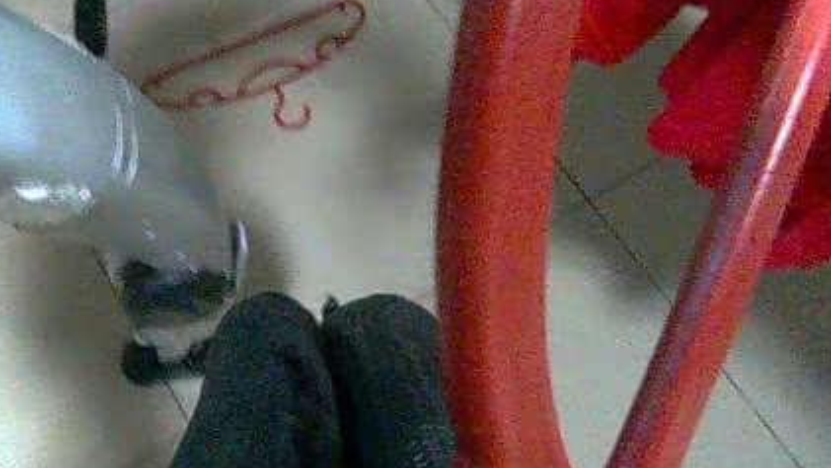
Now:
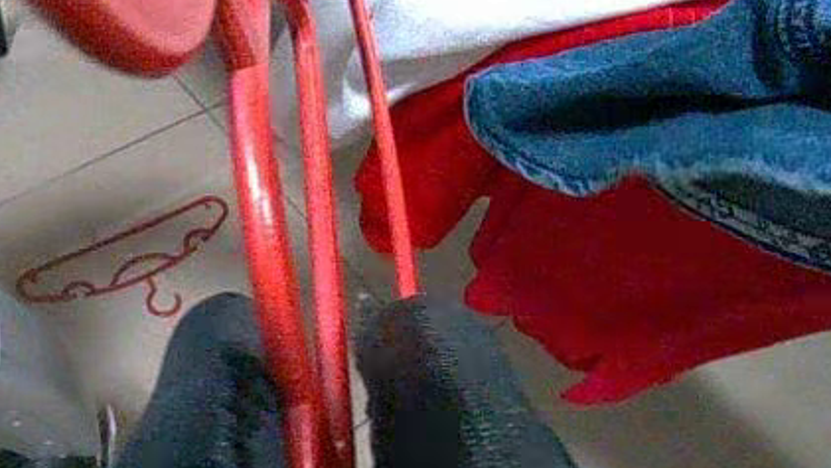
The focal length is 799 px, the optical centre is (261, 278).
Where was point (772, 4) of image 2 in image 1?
out of view
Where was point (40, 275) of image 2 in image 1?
[165, 80]
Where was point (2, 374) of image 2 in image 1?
[137, 180]
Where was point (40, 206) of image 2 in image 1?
[167, 5]
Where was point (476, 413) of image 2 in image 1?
on the gripper
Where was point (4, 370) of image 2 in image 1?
[139, 176]
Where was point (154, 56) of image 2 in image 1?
on the gripper
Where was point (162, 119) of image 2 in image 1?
out of view
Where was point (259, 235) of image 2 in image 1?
moved
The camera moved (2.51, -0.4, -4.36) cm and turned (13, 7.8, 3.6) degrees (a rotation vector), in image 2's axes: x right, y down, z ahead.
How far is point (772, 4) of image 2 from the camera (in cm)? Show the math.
In image 1: out of view, so can't triangulate
Depth: about 24.2 cm
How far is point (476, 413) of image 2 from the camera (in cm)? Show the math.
In image 1: it moves with the camera, so can't triangulate
Depth: about 6.7 cm
